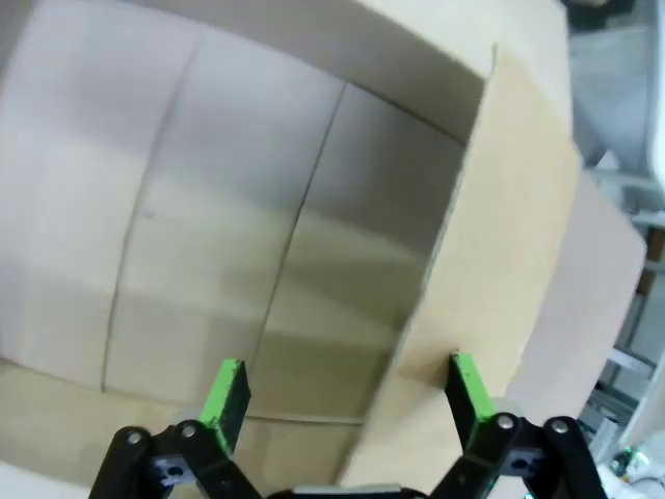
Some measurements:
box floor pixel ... column 238, row 248
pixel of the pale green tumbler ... can't see any pale green tumbler
